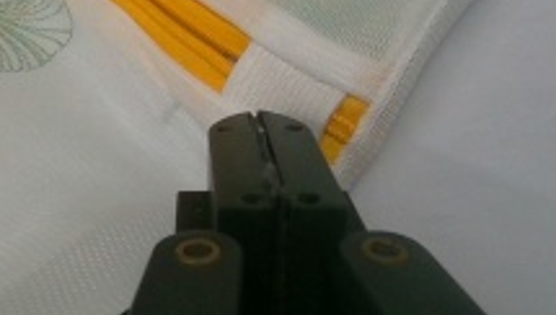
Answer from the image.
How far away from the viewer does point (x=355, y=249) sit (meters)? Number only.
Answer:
0.068
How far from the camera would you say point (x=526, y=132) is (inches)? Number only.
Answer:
3.9
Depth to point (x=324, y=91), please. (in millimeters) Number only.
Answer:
98
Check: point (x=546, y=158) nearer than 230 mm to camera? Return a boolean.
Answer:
true
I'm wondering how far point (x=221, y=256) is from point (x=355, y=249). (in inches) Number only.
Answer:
0.6
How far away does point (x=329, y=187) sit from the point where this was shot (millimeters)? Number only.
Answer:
75
